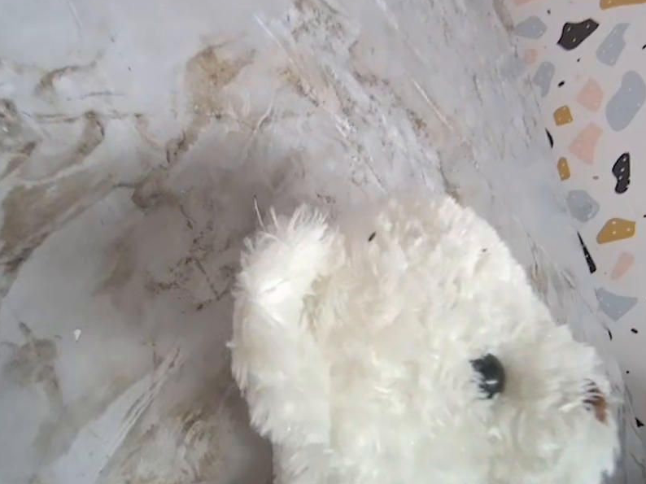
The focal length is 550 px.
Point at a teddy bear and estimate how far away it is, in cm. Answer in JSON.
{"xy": [429, 405], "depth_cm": 15.5}
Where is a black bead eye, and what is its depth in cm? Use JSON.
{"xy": [488, 368], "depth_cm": 15.9}
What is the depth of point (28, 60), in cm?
20.8
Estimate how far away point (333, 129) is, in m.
0.334
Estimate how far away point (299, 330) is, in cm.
15.4
